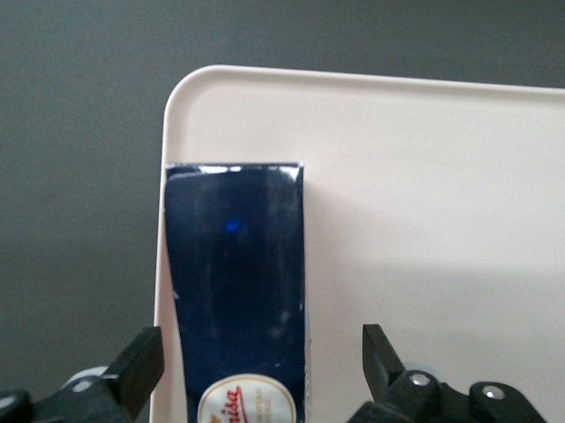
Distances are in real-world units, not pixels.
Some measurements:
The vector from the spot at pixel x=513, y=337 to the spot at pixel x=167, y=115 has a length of 27cm.
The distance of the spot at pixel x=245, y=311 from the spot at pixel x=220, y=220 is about 4cm.
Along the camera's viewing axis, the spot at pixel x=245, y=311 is 14cm out.
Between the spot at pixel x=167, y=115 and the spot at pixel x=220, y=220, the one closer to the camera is the spot at pixel x=220, y=220.
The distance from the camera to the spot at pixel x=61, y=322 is 23cm.
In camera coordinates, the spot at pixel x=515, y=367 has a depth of 23cm.
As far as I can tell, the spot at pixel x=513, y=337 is 23cm from the camera.
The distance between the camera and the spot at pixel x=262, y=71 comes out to 22cm.
